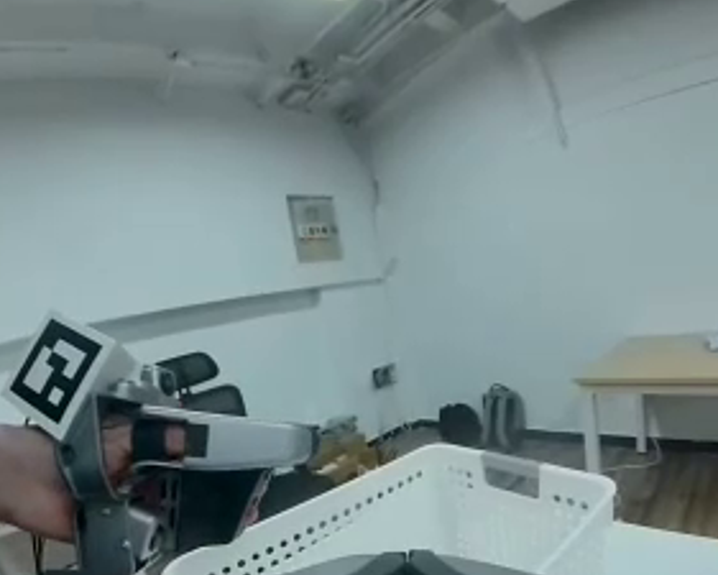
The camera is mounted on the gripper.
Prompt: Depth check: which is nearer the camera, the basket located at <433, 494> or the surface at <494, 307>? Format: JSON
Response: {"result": "basket located at <433, 494>"}

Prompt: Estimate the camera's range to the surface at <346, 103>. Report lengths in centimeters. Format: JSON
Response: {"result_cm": 348.9}

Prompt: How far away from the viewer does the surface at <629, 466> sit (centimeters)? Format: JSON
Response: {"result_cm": 175.2}

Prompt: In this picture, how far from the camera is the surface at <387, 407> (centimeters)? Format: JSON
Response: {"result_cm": 330.4}

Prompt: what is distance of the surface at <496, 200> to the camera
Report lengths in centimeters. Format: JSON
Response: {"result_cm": 266.6}

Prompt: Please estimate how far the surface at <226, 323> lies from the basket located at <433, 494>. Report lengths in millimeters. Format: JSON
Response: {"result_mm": 2476}

